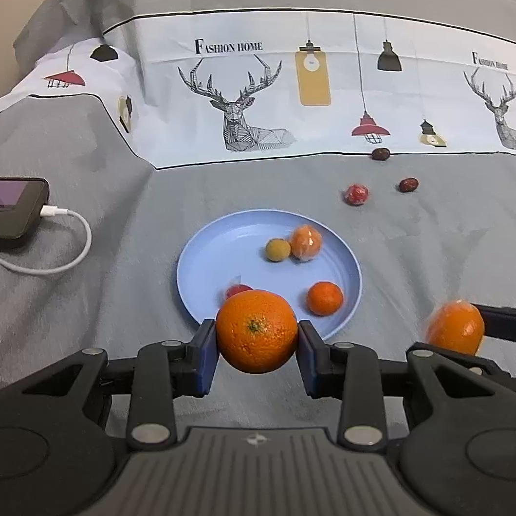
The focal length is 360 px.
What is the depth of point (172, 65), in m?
0.585
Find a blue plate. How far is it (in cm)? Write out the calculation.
Position in the image: (215, 252)
Opposite edges: (178, 258), (362, 282)
Span in pixels = sqrt((362 - 178)^2 + (282 - 258)^2) = 186 px
Real span: about 20.0 cm
Depth = focal length * real span / span in pixels = 360 * 20.0 / 186 = 38.7 cm
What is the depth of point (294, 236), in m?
0.416
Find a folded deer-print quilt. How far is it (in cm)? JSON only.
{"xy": [318, 86], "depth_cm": 63.4}
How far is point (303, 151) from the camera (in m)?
0.603
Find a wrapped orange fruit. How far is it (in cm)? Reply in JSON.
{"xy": [305, 242], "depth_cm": 40.8}
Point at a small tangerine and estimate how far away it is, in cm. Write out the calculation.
Position in the image: (324, 298)
Opposite edges: (310, 312), (337, 285)
Span in pixels = sqrt((337 - 310)^2 + (312 - 285)^2) = 38 px
Real span: about 3.8 cm
Depth = focal length * real span / span in pixels = 360 * 3.8 / 38 = 36.0 cm
